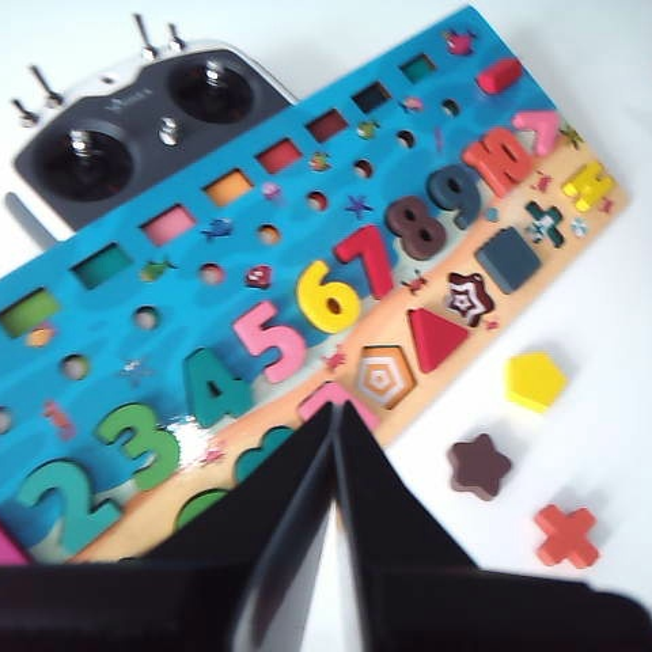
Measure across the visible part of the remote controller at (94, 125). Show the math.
Real span ≈ 15.3 cm
Edge pixels: (12, 175), (229, 45)
Span in the image = sqrt((229 - 12)^2 + (175 - 45)^2) = 253 px
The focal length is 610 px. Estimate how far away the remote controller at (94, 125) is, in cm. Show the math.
Depth = focal length * real span / span in the image = 610 * 15.3 / 253 = 36.9 cm
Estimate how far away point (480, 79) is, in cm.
40.9
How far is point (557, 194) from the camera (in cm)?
41.3
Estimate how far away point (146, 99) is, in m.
0.351
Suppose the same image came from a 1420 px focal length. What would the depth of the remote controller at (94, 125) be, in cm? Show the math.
Depth = focal length * real span / span in the image = 1420 * 15.3 / 253 = 85.9 cm
